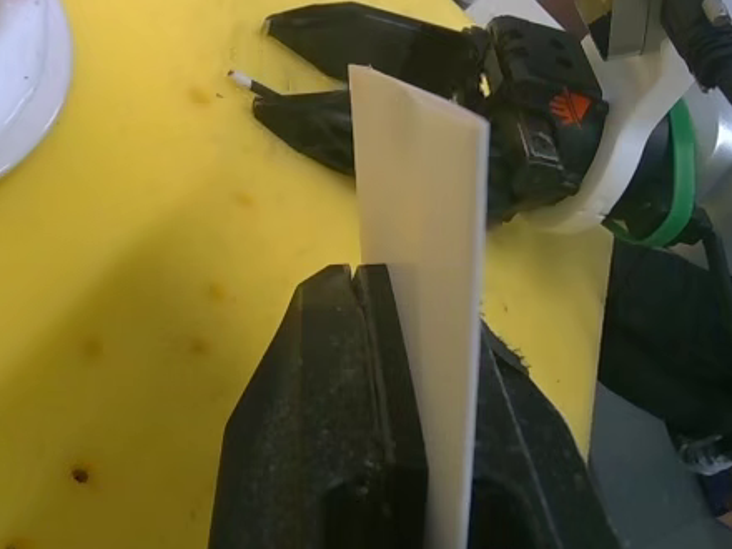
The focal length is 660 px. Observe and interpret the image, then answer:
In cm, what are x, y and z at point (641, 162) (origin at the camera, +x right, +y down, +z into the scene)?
(8.5, -3.5, 20.8)

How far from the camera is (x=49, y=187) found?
0.421ft

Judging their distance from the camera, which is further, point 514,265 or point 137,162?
point 514,265

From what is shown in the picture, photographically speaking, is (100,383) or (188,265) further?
(188,265)

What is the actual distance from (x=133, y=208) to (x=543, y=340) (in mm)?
131

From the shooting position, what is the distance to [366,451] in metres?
0.061

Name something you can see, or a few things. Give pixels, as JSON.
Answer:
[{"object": "flat white rectangular matchbox", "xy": [425, 228]}]

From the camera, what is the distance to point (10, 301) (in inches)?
4.32

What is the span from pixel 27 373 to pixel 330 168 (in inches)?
4.21

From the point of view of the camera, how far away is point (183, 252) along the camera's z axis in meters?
0.140

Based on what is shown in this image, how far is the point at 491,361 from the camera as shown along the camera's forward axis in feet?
0.234

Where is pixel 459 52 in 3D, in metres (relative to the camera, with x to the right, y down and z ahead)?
(0.031, -0.074, 0.217)

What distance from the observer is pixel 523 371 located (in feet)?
0.241

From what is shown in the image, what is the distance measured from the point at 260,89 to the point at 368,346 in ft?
0.438

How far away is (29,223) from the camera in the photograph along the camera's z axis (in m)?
0.121

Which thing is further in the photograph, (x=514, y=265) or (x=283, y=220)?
(x=514, y=265)

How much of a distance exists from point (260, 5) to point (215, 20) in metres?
0.025

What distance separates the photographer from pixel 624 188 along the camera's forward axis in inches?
8.16
